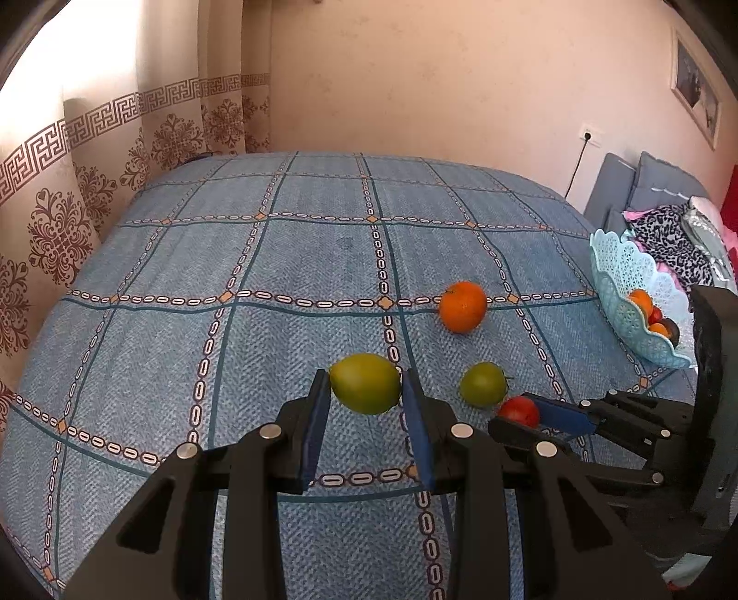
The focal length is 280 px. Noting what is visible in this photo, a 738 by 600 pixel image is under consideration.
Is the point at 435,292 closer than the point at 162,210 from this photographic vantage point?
Yes

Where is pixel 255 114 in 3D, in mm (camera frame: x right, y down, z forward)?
(-424, -733, 851)

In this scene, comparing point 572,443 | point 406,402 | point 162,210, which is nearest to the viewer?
point 406,402

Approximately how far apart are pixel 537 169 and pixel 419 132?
0.630 m

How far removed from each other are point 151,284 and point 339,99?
1.057 m

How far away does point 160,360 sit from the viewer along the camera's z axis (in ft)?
0.520

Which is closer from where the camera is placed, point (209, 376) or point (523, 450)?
point (523, 450)

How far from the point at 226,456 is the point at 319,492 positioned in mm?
79

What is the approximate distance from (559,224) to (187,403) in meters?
0.515

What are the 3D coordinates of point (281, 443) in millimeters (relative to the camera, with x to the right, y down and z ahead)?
(-25, 41, 74)

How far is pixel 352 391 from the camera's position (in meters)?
0.114

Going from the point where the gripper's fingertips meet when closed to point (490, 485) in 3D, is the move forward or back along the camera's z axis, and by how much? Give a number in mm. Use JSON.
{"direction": "back", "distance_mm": 76}

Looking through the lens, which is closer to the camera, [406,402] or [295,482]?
[295,482]

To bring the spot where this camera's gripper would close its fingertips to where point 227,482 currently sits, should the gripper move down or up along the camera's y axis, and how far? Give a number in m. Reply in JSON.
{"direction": "down", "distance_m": 0.017}

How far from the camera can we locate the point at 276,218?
0.290 metres

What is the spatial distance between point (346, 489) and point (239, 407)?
0.078 m

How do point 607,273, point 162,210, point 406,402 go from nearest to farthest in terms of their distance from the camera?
point 406,402 → point 607,273 → point 162,210

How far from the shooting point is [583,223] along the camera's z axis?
15.68 inches

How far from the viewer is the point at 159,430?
0.412 feet

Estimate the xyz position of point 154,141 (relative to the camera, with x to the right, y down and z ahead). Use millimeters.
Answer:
(-438, -339, 391)

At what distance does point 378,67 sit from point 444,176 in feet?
2.556

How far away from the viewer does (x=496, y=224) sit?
34.2cm

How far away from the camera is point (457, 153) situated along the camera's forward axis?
1.073 m

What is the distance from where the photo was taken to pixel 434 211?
0.340 m

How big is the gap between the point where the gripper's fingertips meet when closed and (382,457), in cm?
5.3

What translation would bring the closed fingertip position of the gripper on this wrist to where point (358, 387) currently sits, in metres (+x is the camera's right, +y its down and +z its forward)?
(-0.003, 0.000, -0.017)

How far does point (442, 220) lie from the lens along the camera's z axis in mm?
330
